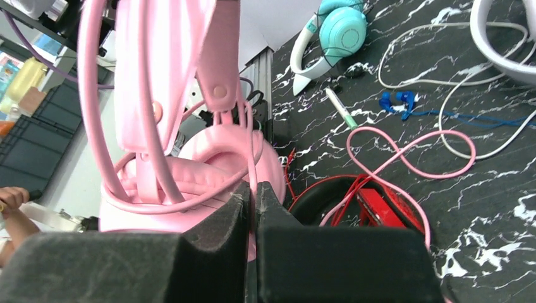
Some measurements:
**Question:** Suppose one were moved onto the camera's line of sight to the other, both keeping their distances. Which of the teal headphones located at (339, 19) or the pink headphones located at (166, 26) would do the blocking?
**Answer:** The pink headphones.

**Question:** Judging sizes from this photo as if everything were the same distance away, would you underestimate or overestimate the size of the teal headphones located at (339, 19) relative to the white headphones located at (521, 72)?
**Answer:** Underestimate.

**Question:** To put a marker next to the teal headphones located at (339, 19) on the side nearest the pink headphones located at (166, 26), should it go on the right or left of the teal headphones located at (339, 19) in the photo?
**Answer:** Left.

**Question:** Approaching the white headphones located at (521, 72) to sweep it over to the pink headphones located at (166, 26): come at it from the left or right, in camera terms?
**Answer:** Right.

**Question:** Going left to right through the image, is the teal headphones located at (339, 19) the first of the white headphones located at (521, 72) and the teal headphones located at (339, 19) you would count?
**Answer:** Yes.

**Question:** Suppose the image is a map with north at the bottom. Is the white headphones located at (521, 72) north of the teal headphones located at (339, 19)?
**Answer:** Yes.

